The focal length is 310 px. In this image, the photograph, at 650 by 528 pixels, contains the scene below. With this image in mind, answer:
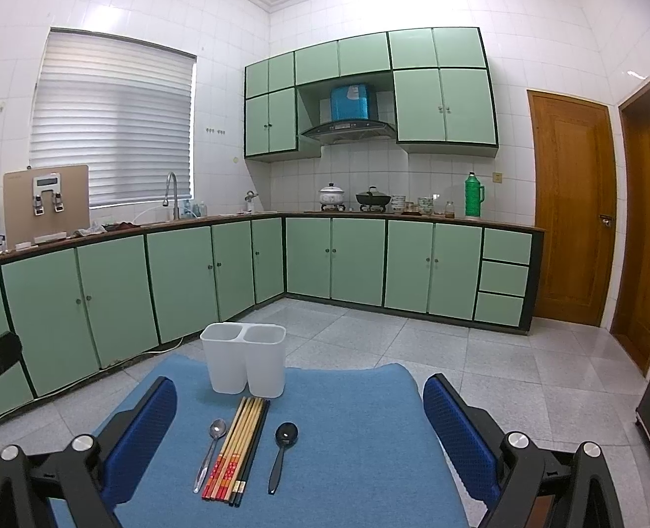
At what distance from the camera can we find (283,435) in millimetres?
405

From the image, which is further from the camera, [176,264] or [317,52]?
[317,52]

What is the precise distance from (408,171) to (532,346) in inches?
71.76

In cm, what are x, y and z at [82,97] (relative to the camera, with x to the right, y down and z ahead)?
(-162.7, -121.8, 136.3)

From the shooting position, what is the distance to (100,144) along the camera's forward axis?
5.221 ft

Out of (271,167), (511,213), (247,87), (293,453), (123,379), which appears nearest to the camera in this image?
(293,453)

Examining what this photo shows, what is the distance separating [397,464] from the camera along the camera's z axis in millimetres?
360

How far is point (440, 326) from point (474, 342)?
0.341 meters

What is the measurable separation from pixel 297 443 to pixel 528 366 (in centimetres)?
172.0

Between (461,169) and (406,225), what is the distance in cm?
85.4

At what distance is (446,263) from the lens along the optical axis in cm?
212.2

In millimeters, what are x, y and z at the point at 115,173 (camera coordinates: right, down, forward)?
(-1482, -694, 1743)

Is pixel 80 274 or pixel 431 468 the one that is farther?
pixel 80 274

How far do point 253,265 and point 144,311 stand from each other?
1.015m

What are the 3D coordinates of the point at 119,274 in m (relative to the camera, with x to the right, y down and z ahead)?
(-1.102, 0.038, 1.374)

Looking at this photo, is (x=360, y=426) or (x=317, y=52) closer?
(x=360, y=426)

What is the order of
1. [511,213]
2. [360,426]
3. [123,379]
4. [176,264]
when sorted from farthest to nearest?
1. [511,213]
2. [176,264]
3. [123,379]
4. [360,426]

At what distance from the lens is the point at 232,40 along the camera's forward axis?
2512 millimetres

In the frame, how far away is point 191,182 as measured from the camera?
2.397 m

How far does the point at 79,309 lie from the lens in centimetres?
115.5

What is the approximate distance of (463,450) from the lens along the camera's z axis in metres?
0.080

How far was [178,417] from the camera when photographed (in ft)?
1.441

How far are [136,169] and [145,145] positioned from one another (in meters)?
0.212
